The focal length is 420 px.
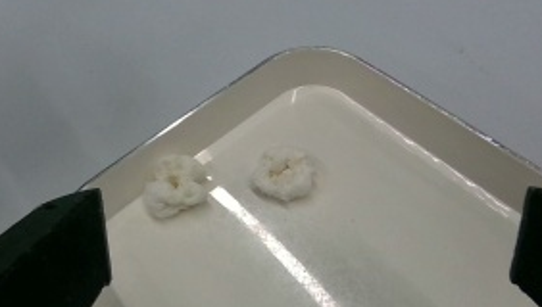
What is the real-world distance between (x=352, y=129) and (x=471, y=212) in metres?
0.059

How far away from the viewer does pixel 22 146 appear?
20.6 centimetres

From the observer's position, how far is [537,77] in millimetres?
193

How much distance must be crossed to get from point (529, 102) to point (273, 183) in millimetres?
120

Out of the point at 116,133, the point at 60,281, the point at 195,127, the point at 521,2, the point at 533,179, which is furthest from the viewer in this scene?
the point at 521,2

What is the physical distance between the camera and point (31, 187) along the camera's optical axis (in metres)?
0.190

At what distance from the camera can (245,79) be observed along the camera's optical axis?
0.188 meters

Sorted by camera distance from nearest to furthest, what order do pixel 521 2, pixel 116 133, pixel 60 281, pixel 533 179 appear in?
pixel 60 281 → pixel 533 179 → pixel 116 133 → pixel 521 2

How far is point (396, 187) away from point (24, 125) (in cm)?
18.6

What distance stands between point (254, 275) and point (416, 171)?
0.077m

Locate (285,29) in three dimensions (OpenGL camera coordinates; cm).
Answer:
(0.8, 6.9, -23.5)

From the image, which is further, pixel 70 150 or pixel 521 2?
pixel 521 2

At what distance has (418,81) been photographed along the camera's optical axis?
0.200 metres

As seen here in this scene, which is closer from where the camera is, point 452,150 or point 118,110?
point 452,150

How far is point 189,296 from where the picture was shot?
14.8 centimetres

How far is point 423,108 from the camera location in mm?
168

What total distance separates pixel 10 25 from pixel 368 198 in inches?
9.98

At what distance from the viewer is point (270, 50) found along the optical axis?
22.7 centimetres

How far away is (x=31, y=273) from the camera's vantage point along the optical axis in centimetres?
6.3

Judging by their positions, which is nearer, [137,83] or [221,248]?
[221,248]

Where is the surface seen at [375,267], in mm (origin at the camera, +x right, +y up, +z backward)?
(37, -41, -147)

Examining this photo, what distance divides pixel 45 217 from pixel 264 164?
4.04 inches

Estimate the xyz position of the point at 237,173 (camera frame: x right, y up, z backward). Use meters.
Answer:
(-0.014, -0.009, -0.178)
